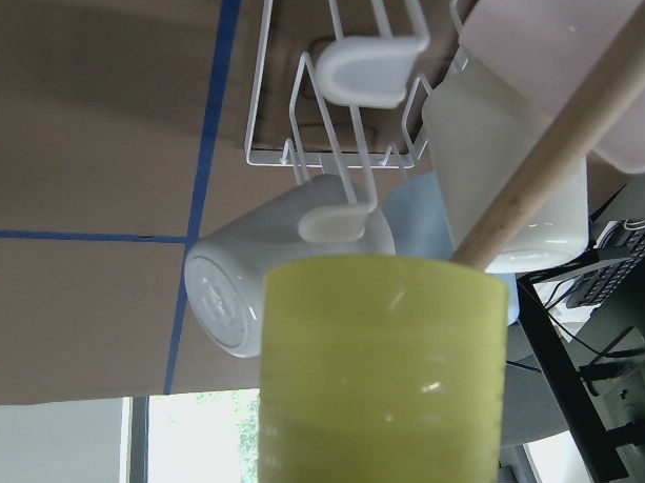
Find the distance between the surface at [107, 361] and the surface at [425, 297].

Around 593 millimetres

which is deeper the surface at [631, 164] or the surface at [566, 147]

The surface at [631, 164]

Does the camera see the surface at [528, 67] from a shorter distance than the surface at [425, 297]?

Nope

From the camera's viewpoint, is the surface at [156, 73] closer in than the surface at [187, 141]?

Yep

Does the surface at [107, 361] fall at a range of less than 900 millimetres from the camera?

Yep

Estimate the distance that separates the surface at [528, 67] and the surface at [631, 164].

Around 49 millimetres

